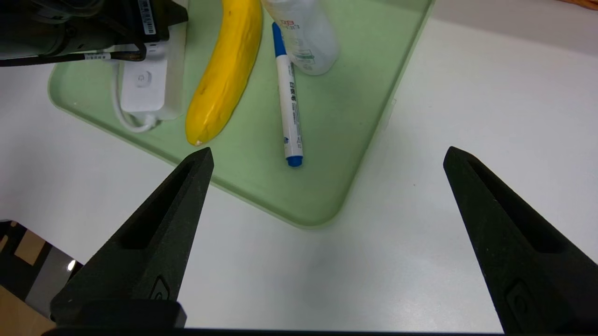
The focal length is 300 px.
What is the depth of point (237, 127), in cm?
30.6
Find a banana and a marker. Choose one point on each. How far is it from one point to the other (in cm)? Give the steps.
Banana: at (223, 83), depth ≈ 27.9 cm
Marker: at (287, 91), depth ≈ 28.4 cm
Difference across the image ≈ 6.0 cm
Depth difference = 28.4 − 27.9 = 0.5 cm
Straight-line distance = √(difference across the image² + depth difference²) = √(6.0² + 0.5²) = 6.0 cm
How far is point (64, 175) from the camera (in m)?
0.35
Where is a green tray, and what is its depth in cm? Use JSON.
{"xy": [345, 96], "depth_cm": 28.6}
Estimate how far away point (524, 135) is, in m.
0.25
